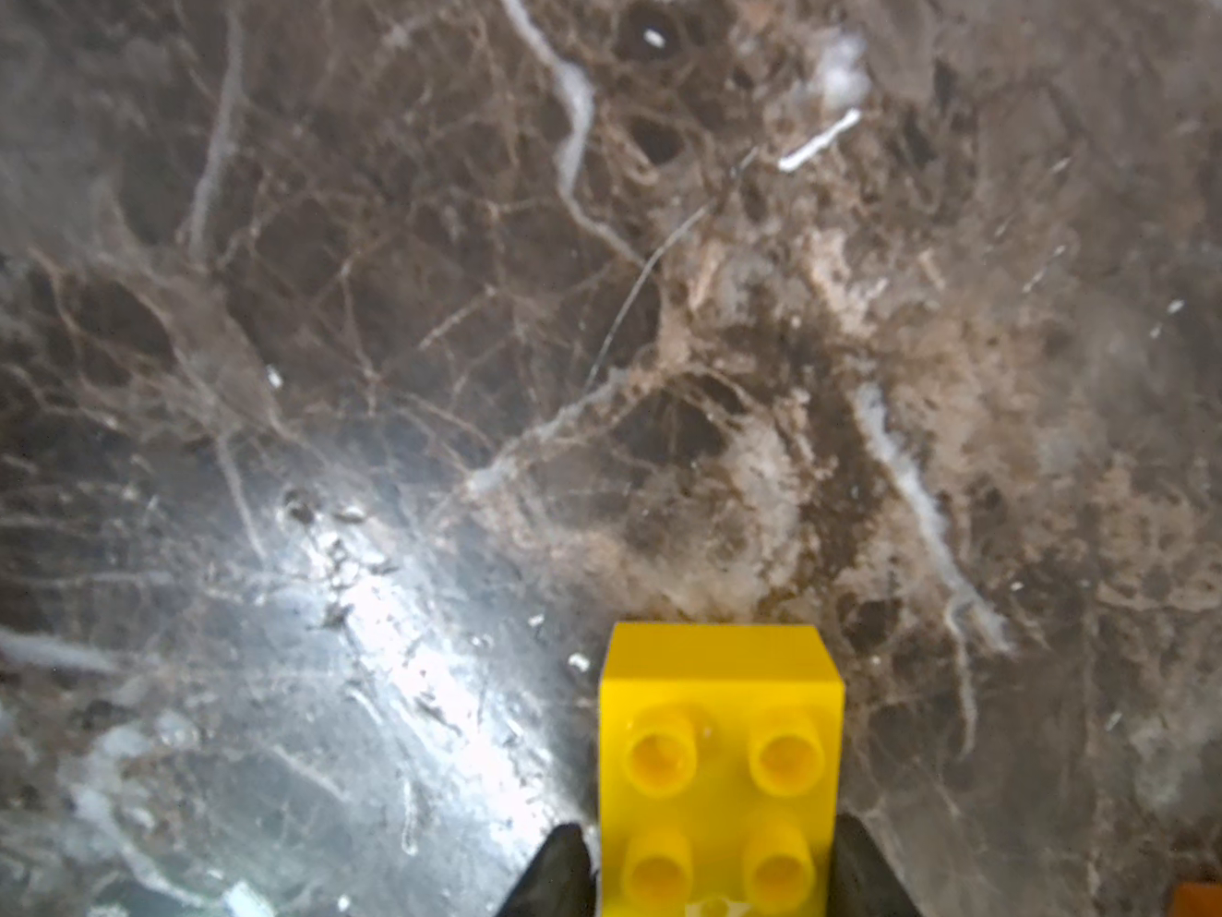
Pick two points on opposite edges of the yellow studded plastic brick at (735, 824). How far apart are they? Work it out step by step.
Physical span ~ 3.2 cm
Opposite edges: (598, 822), (834, 827)
Apparent span = sqrt((834 - 598)**2 + (827 - 822)**2) = 236 px
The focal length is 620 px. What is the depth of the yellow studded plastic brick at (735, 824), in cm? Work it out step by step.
Depth = focal length * physical span / apparent span = 620 * 3.2 / 236 = 8.4 cm
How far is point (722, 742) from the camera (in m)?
0.08
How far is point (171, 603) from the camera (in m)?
0.10
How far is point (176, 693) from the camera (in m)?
0.10
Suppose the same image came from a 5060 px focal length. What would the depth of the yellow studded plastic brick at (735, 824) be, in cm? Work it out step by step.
Depth = focal length * physical span / apparent span = 5060 * 3.2 / 236 = 68.6 cm
